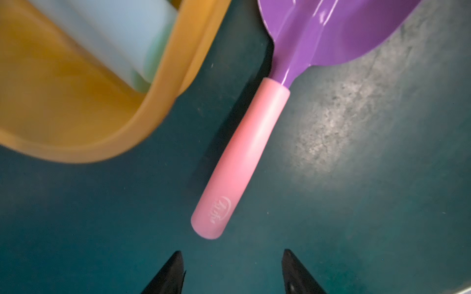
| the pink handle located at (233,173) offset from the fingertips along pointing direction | 1.7 centimeters. |
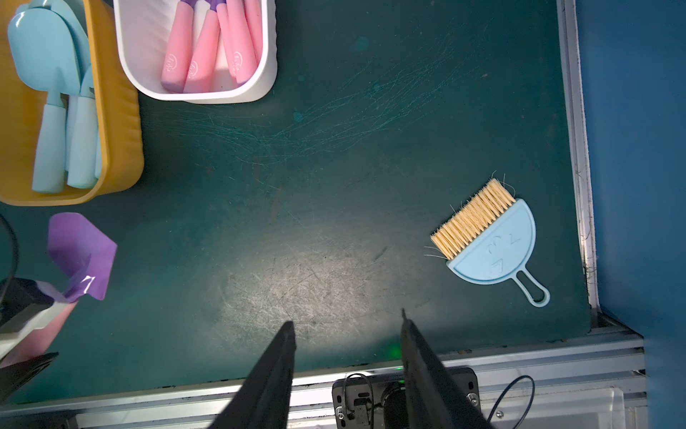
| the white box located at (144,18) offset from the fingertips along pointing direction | 27.6 centimeters. |
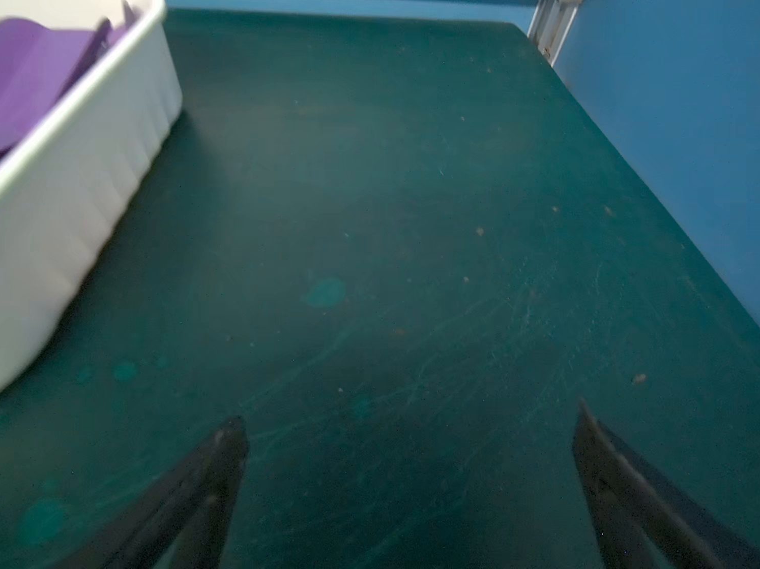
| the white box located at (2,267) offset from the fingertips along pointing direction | 3.1 centimeters. |
